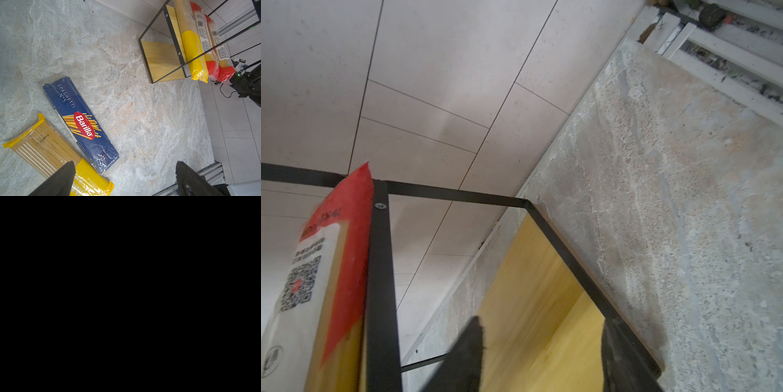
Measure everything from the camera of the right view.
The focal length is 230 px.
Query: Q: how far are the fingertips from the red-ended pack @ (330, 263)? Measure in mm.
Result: 128 mm
